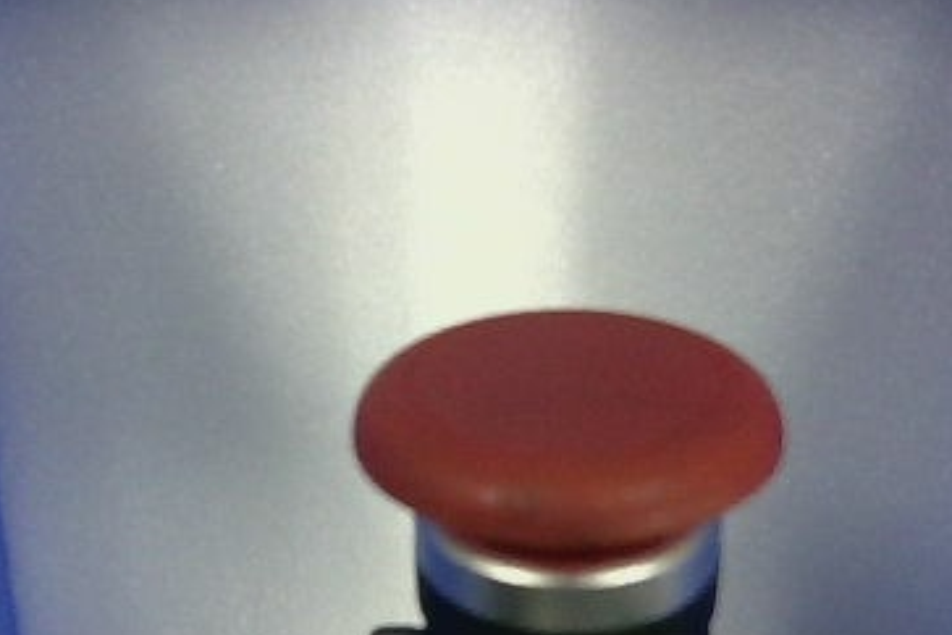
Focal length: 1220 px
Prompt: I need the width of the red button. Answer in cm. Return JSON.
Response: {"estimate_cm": 4.5}

